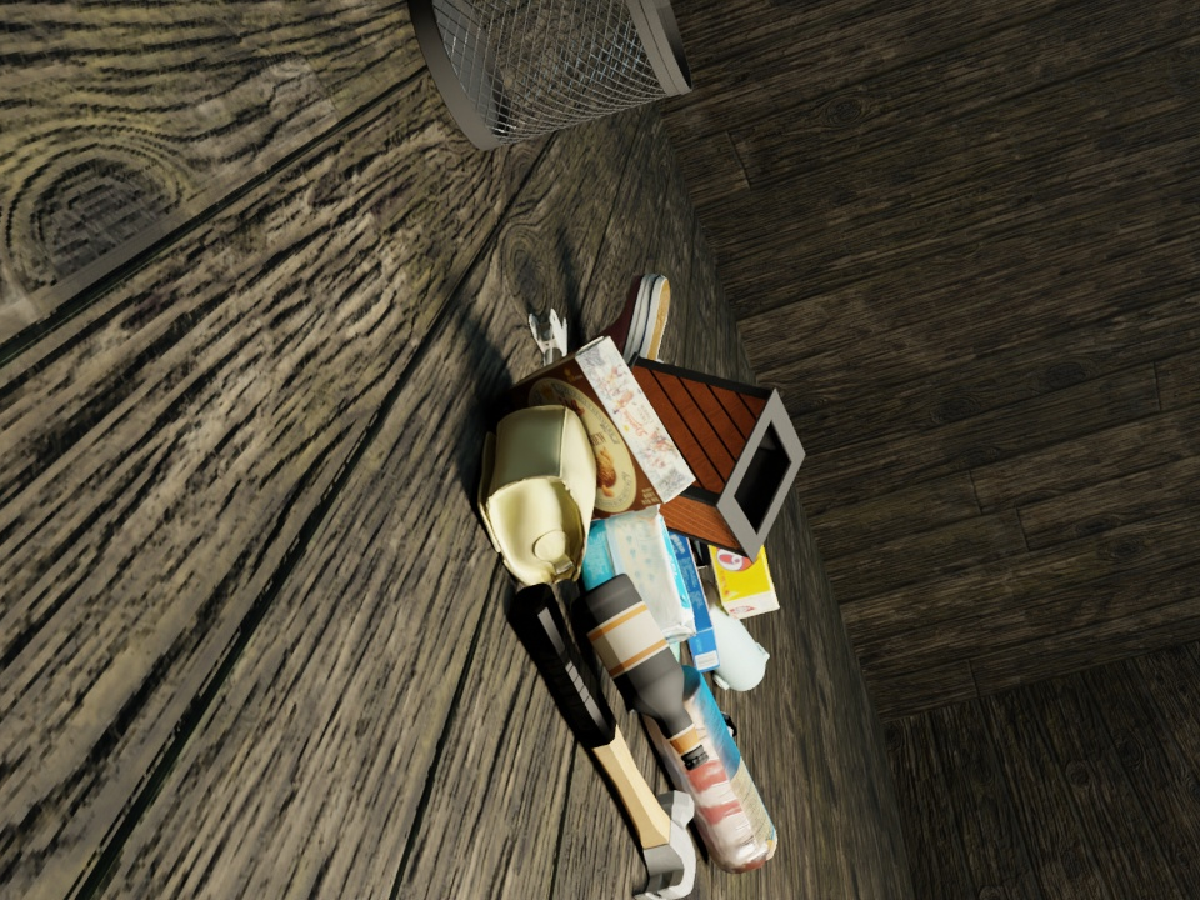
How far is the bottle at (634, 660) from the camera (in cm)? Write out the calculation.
Opposite edges: (598, 585), (700, 764)
Actual size across the line of sight ≈ 18.4 cm
Size in pixels = √((700 - 598)² + (764 - 585)²) = 206 px
Focal length ≈ 1150 px
Depth = focal length · actual size / size in pixels = 1150 · 18.4 / 206 = 102.7 cm
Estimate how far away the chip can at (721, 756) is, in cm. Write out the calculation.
Opposite edges: (683, 667), (775, 851)
Actual size across the line of sight ≈ 21.2 cm
Size in pixels = √((775 - 683)² + (851 - 667)²) = 206 px
Depth = focal length · actual size / size in pixels = 1150 · 21.2 / 206 = 118.3 cm
